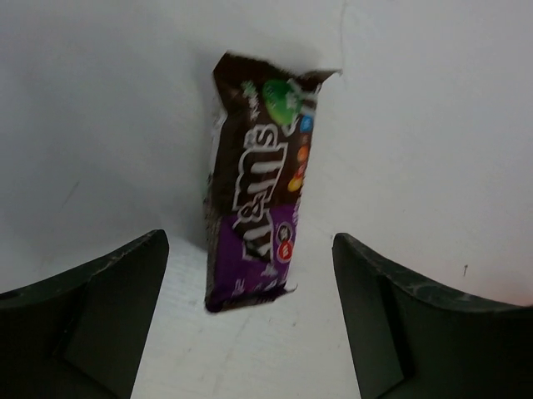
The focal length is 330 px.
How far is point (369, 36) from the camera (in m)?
0.169
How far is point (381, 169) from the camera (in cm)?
19.4
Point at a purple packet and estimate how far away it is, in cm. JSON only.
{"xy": [265, 120], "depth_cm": 13.8}
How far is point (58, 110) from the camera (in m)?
0.133
